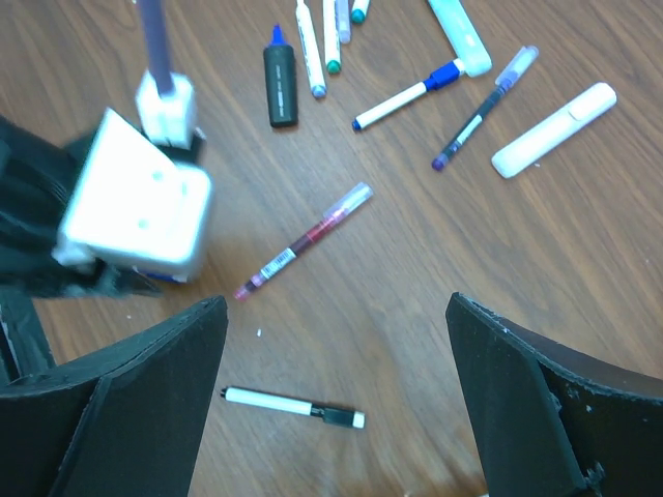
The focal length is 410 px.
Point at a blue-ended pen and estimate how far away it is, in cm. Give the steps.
Pixel: (450, 71)
Edge pixels: (352, 126), (464, 65)
Size in pixels = √((464 - 352)² + (126 - 65)²) = 128 px
True size ≈ 11.3 cm
Depth = focal length × true size / size in pixels = 410 × 11.3 / 128 = 36.2 cm
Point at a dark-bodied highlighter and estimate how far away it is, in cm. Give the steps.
Pixel: (280, 54)
Edge pixels: (265, 77), (296, 74)
Size in pixels = √((296 - 265)² + (77 - 74)²) = 31 px
True size ≈ 2.8 cm
Depth = focal length × true size / size in pixels = 410 × 2.8 / 31 = 37.0 cm
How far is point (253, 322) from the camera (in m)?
0.329
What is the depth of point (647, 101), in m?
0.348
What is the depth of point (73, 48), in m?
0.393
